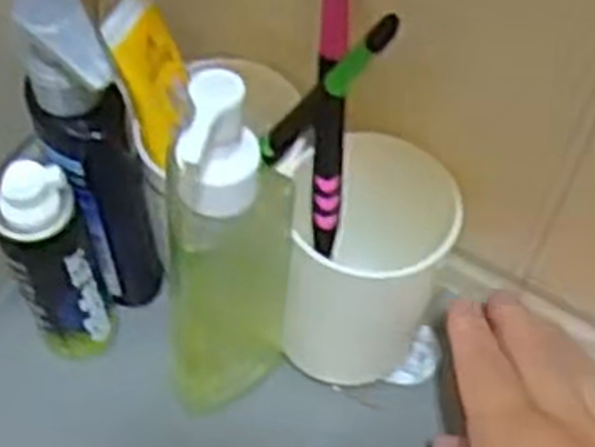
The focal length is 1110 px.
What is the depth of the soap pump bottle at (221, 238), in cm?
41.1
